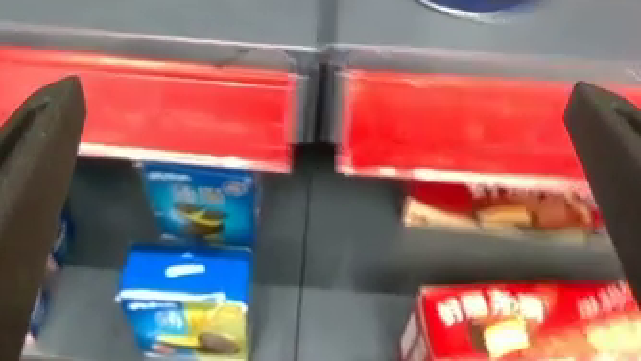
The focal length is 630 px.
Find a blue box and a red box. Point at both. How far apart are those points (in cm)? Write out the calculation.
Blue box: at (183, 288), depth ≈ 47.4 cm
Red box: at (521, 340), depth ≈ 45.3 cm
Gap across the image ≈ 25.0 cm
Depth gap = 47.4 - 45.3 = 2.1 cm
Straight-line distance = √(gap across the image² + depth gap²) = √(25.0² + 2.1²) = 25.1 cm
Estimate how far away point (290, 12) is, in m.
0.242
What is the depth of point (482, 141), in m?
0.238
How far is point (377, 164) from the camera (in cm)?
24.5
